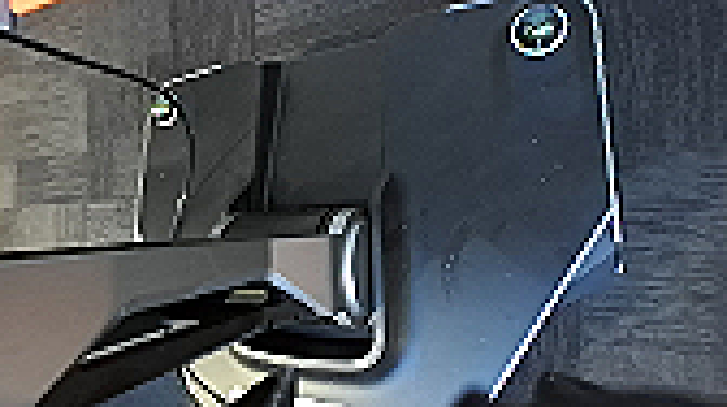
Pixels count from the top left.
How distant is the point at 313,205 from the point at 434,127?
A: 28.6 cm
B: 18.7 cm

B

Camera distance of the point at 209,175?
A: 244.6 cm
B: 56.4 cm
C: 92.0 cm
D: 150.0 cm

B

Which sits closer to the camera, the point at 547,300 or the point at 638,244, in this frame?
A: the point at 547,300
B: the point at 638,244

A

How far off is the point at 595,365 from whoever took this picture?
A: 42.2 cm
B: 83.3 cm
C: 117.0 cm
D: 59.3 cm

D

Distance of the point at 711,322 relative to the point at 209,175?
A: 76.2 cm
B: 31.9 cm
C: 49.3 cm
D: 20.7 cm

A

